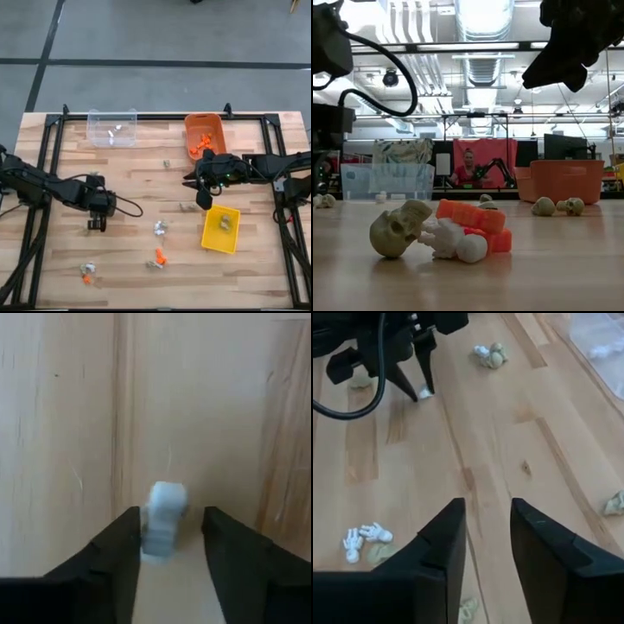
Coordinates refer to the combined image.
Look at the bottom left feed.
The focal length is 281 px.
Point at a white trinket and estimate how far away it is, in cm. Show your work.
Position in the image: (164, 520)
Edges: (151, 557), (173, 482)
Size in the image = √((173 - 151)² + (557 - 482)²) = 78 px
Real size ≈ 3.0 cm
Depth = focal length · real size / size in the image = 281 · 3.0 / 78 = 10.8 cm
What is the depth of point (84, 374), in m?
0.110
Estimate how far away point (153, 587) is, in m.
0.114
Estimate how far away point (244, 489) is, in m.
0.102
